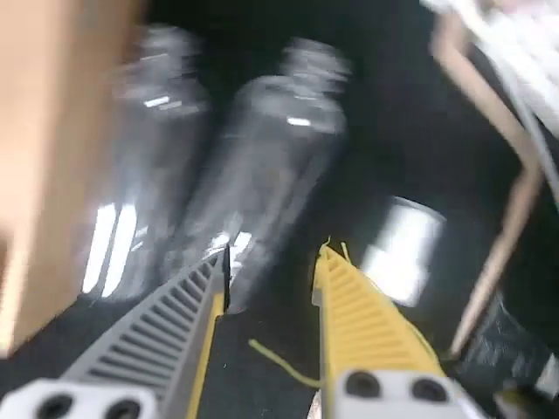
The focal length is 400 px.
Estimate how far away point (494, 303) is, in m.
0.188
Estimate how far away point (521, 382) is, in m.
0.194
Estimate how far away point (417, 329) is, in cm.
19.7
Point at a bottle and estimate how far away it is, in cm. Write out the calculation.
Pixel: (280, 140)
Endpoints: (218, 146), (309, 194)
Size in pixels = √((309 − 218)² + (194 − 146)²) = 103 px
Physical size ≈ 4.9 cm
Depth = focal length × physical size / size in pixels = 400 × 4.9 / 103 = 19.0 cm
